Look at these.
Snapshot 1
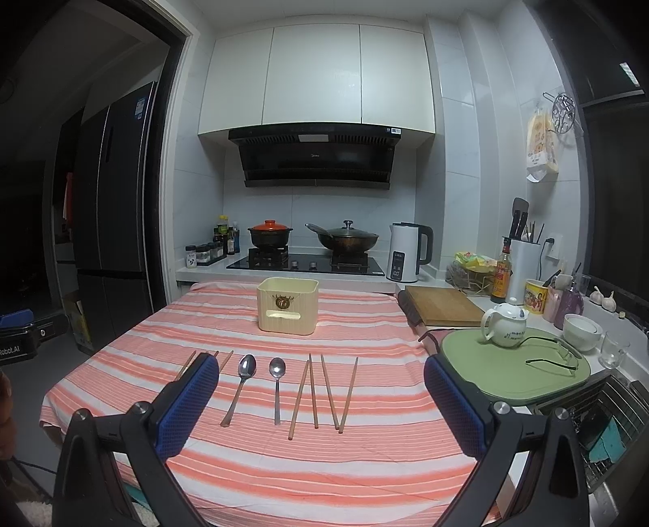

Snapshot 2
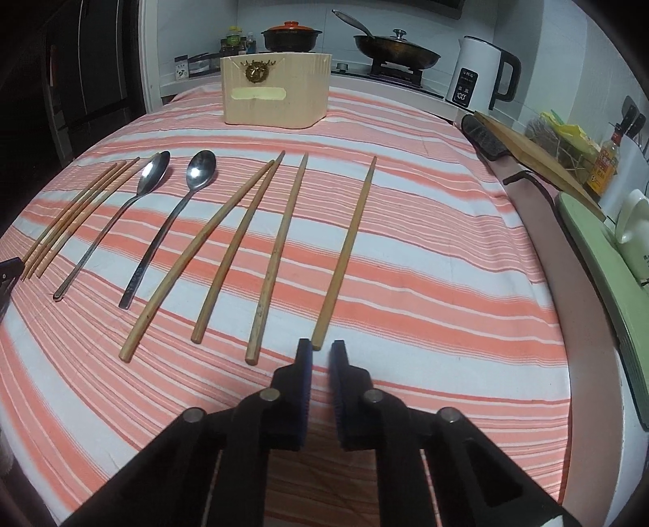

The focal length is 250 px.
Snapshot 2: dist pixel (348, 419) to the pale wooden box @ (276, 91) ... 390 millimetres.
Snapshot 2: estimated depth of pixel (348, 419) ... 72 millimetres.
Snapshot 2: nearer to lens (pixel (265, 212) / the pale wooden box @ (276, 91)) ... Pixel (265, 212).
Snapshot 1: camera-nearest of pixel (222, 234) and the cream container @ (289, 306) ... The cream container @ (289, 306).
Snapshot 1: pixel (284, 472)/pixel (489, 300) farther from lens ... Pixel (489, 300).
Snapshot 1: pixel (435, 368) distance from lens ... 100 millimetres.
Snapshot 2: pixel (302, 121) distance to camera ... 321 millimetres.
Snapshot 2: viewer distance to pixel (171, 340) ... 121 millimetres.
